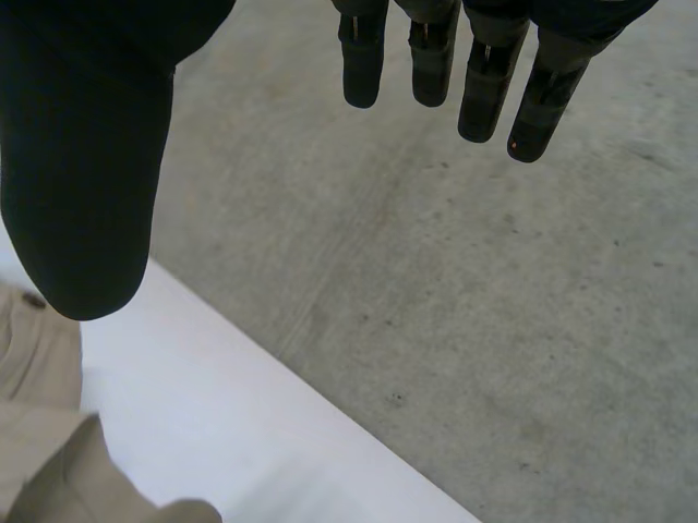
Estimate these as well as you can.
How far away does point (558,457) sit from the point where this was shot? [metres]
Depth: 0.603 m.
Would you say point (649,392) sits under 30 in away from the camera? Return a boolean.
True
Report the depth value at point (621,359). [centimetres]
Point (621,359) sits about 58.1 cm away.
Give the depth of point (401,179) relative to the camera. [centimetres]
Roughly 69.3 cm from the viewpoint.
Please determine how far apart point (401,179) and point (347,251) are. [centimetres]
About 14.7 cm.
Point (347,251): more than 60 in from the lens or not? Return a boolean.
False
